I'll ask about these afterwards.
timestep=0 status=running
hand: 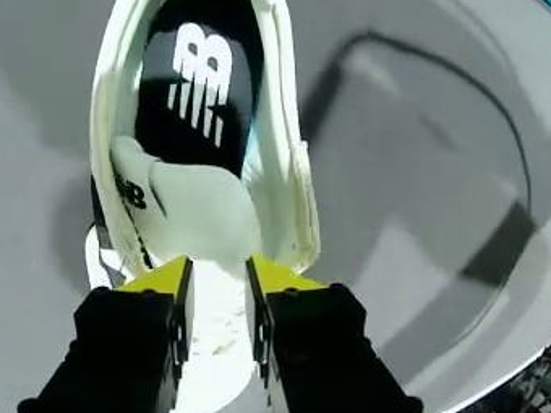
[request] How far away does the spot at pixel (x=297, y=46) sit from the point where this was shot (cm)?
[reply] Roughly 20.7 cm.
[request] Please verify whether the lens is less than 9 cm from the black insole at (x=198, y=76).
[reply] No.
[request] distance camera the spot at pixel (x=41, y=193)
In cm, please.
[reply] Roughly 18.5 cm.
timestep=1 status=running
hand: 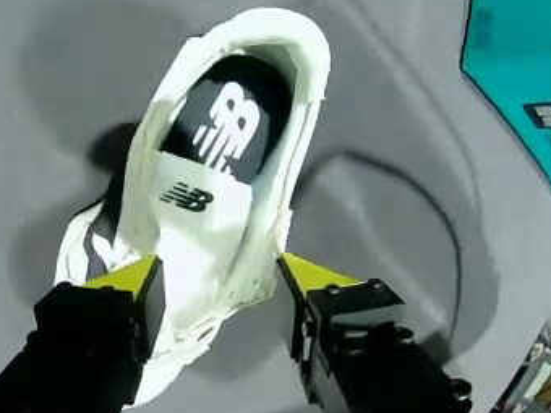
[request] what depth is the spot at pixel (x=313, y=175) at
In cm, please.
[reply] Roughly 27.2 cm.
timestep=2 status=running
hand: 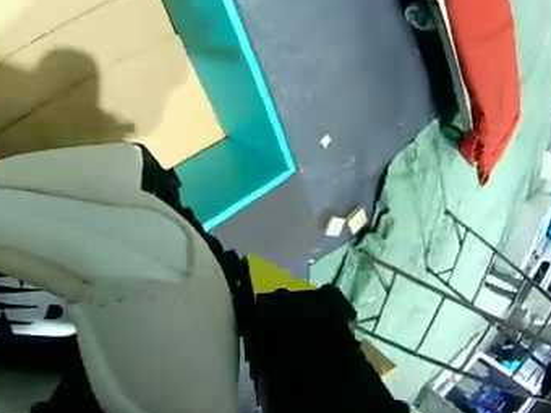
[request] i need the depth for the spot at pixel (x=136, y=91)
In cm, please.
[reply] Roughly 34.1 cm.
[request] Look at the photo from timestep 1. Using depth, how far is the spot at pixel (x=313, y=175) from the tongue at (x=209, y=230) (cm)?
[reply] Roughly 12.9 cm.
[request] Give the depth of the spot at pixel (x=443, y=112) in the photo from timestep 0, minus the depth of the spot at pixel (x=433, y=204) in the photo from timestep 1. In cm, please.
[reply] -6.9 cm.
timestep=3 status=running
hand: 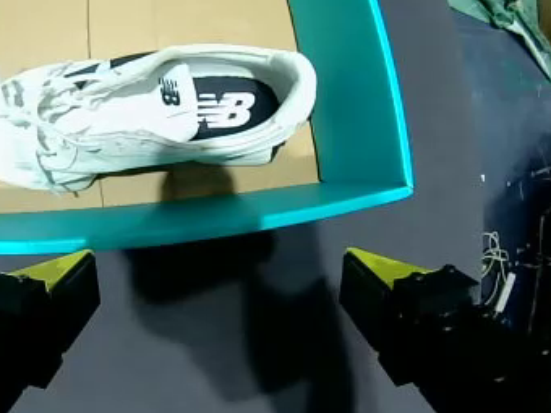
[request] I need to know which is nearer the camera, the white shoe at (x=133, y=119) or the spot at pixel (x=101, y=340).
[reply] The white shoe at (x=133, y=119).
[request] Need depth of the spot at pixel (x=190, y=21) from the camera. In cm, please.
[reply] Roughly 29.0 cm.
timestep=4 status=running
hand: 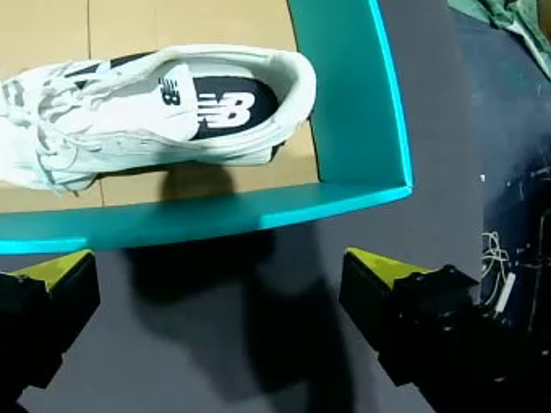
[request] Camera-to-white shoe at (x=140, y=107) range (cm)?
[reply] Roughly 20.7 cm.
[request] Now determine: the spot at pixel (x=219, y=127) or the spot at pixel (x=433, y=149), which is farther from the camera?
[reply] The spot at pixel (x=433, y=149).
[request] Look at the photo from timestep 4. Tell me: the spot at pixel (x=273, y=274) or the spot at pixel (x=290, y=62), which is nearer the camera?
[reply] The spot at pixel (x=290, y=62).
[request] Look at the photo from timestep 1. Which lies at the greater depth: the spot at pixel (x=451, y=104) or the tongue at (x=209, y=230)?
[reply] The spot at pixel (x=451, y=104).
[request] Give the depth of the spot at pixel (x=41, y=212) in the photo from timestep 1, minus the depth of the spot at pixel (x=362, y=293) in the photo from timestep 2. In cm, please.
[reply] -207.8 cm.
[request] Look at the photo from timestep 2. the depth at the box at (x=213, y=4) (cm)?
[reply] Roughly 23.8 cm.
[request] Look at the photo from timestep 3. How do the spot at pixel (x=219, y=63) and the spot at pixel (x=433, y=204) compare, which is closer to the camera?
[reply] The spot at pixel (x=219, y=63).
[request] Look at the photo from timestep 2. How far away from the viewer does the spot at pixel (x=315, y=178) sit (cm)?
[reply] Roughly 163.7 cm.
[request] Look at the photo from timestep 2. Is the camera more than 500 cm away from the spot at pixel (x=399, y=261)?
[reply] No.
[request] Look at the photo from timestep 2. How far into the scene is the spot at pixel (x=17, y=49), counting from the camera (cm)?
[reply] Roughly 24.9 cm.
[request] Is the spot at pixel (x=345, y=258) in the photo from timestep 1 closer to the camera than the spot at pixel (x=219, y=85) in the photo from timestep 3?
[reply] No.
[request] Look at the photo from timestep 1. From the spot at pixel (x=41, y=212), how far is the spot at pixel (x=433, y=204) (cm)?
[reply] Roughly 35.0 cm.
